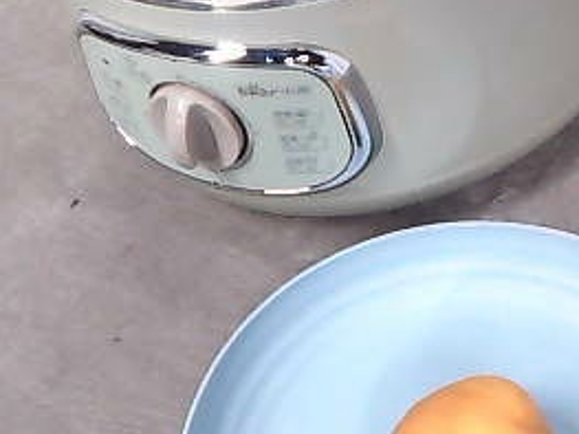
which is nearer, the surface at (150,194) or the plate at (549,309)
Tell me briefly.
The plate at (549,309), it seems.
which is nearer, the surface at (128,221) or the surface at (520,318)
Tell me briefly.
The surface at (520,318), it seems.
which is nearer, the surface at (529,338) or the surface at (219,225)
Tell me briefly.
The surface at (529,338), it seems.
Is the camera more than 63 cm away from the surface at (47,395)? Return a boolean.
false
